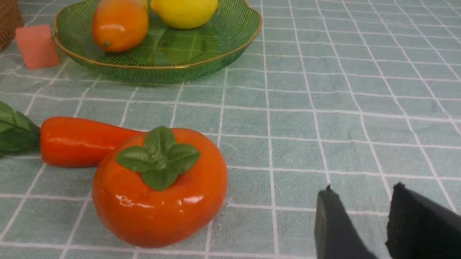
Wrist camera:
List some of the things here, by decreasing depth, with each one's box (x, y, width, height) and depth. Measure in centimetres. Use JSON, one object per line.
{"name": "green glass plate", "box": [54, 0, 208, 84], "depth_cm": 41.8}
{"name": "orange persimmon", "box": [91, 0, 58, 53], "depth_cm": 37.6}
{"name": "pink block", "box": [15, 25, 46, 44], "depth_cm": 36.7}
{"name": "orange carrot", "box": [0, 102, 142, 66], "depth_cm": 25.6}
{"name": "orange persimmon", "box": [92, 126, 136, 122], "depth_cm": 19.5}

